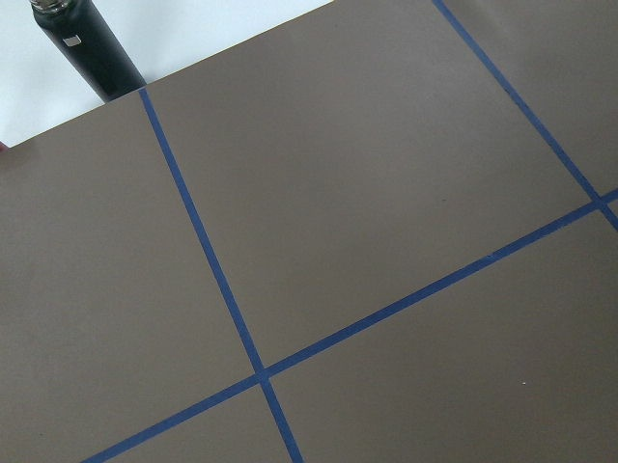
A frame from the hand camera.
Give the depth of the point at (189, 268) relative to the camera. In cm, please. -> around 50.1 cm
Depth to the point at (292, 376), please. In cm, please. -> around 45.2 cm
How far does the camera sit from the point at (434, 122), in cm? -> around 53.1 cm
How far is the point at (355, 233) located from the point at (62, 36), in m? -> around 0.428 m
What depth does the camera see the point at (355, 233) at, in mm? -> around 495 mm
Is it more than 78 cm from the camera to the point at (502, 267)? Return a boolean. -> false
